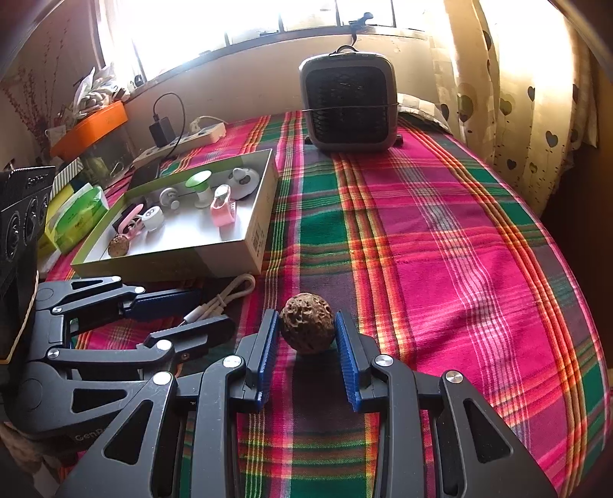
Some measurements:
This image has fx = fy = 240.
Depth of point x=187, y=384 from the viewer? It's 2.7 in away.
Determine the distance from the plaid cloth seen at x=441, y=245 to point x=437, y=162. Estimated: 6.1 in.
Estimate the camera's range to the plaid cloth seen at x=441, y=245. 6.3 in, roughly.
quick q: point x=261, y=393 under 2 in from the cam? No
Order point x=333, y=429 and point x=203, y=412 by distance to the camera: which is closest? That would be point x=203, y=412.
